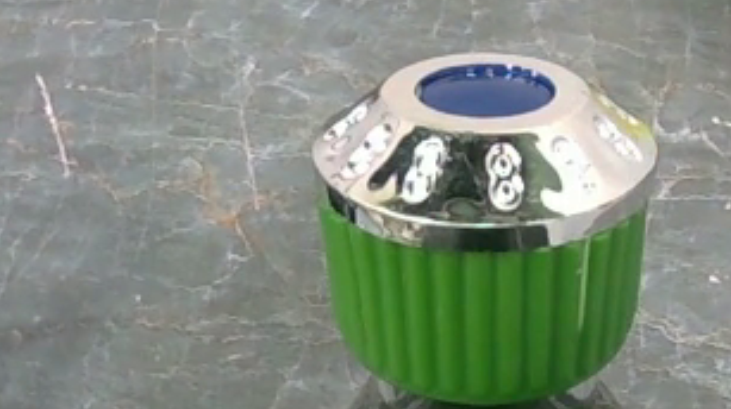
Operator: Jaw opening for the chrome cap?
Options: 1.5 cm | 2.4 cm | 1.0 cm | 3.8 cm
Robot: 3.8 cm
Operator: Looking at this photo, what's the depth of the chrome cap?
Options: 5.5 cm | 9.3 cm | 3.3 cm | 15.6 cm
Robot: 9.3 cm
